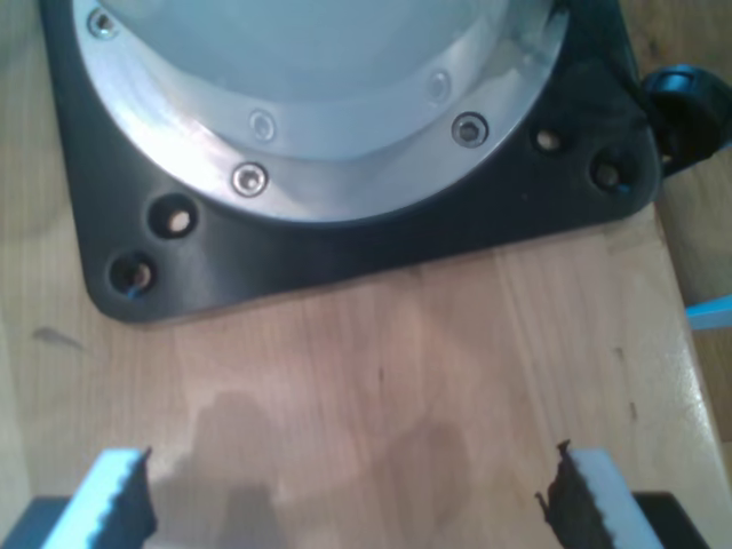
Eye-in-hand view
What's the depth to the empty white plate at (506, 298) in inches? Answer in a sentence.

I can't tell, because I don't see any empty white plate.

Please report the distance between the lens and the spot at pixel (350, 406). In inches, please. Answer in a sentence.

I'd estimate 6.8 inches.

Which is further into the scene, the spot at pixel (430, 384) or the spot at pixel (480, 28)? Answer in a sentence.

The spot at pixel (430, 384) is farther.

Give the pixel coordinates of the black square base plate.

(378, 246)

I'm checking: the round brushed-metal flange at (344, 177) further than 2 inches from the camera?

yes

